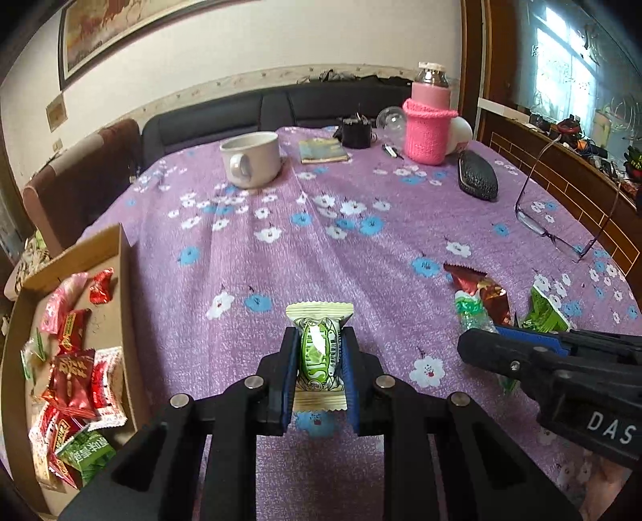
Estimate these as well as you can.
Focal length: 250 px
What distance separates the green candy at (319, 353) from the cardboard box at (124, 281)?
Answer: They're about 195 mm apart.
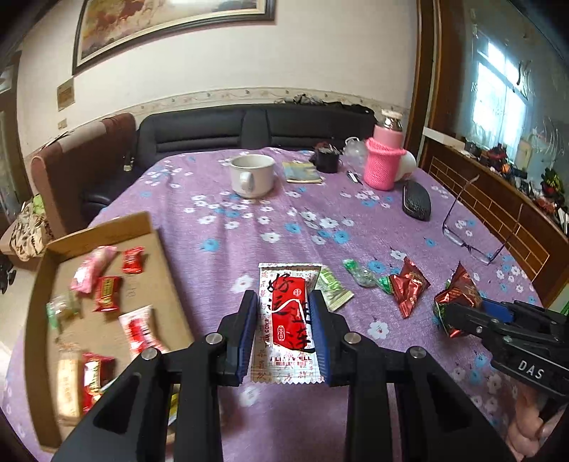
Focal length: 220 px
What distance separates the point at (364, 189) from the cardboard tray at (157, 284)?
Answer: They're about 450 mm apart.
